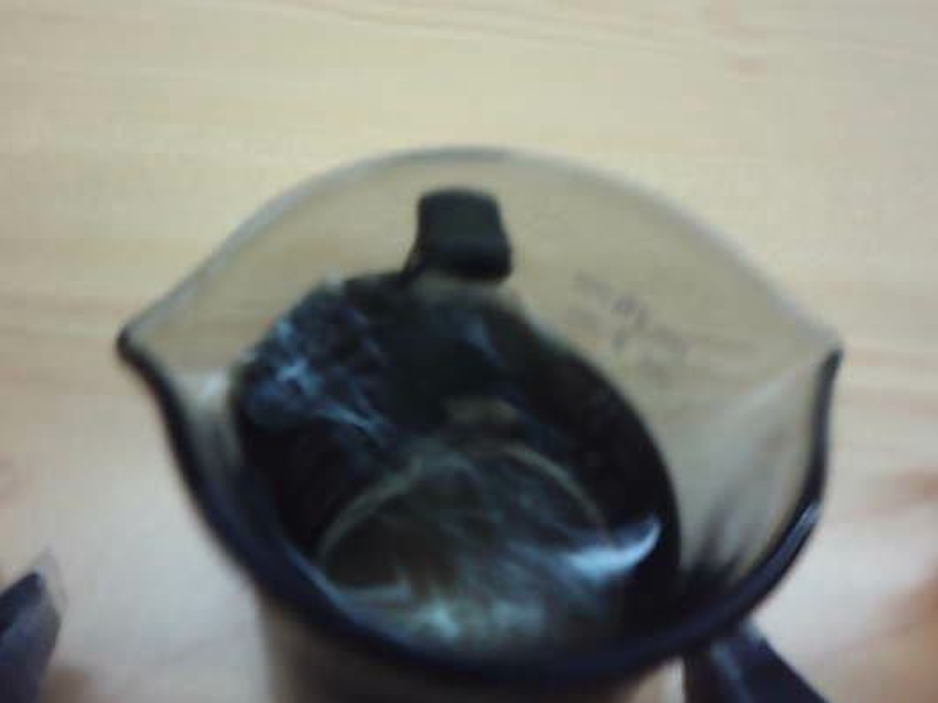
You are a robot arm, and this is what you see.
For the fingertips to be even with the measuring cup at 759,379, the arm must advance 6.0 cm.
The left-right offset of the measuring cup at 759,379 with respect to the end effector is 6.8 cm right.
